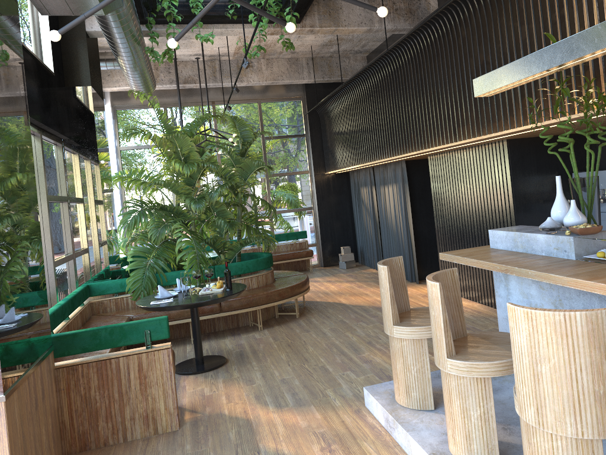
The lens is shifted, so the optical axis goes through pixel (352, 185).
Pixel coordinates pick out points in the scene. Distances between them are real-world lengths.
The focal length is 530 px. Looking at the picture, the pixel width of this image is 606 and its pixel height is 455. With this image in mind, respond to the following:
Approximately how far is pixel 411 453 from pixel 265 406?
1.49 m

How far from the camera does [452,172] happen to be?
7172mm

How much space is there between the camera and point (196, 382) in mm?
4946

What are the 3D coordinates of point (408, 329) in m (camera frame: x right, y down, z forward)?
(0.37, 0.95, 3.47)

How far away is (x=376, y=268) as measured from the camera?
10.4 meters

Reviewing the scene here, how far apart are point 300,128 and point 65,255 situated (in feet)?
20.6

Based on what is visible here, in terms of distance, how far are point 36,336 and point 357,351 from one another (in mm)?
2974

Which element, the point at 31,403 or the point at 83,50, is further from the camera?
the point at 83,50

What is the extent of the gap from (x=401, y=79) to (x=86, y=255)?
4650 mm

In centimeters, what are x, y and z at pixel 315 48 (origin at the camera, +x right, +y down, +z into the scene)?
(-73, -267, 1025)

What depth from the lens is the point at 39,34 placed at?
583 cm

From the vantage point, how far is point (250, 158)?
7.93 metres

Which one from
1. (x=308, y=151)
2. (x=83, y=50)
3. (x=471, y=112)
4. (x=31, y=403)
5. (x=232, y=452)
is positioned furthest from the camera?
(x=308, y=151)

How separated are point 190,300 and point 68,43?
3770 mm

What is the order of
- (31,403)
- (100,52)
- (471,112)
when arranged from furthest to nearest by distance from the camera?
(100,52), (471,112), (31,403)

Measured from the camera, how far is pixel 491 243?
436 cm

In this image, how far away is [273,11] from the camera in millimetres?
6398

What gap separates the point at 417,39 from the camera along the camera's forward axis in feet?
21.6

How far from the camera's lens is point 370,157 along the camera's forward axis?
880cm

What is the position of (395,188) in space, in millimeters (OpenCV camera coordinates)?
(721, 46, 9041)

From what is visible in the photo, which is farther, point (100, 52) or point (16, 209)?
point (100, 52)

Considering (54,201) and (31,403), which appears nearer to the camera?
(31,403)

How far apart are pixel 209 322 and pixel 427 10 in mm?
5489
